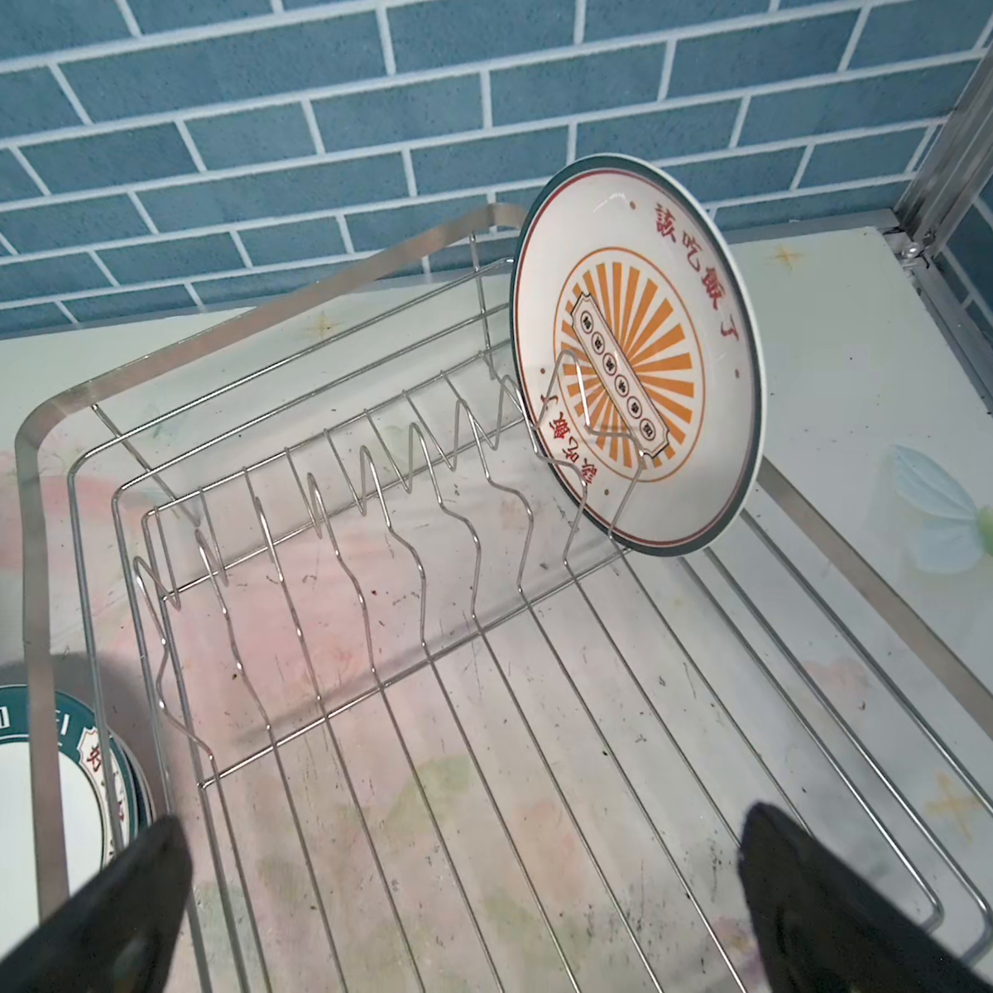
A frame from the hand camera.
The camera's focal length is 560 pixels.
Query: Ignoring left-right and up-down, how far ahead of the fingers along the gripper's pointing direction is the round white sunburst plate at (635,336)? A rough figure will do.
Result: 21 cm
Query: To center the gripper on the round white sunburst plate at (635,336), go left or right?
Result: right
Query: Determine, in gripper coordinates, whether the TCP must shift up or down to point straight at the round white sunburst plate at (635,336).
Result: up
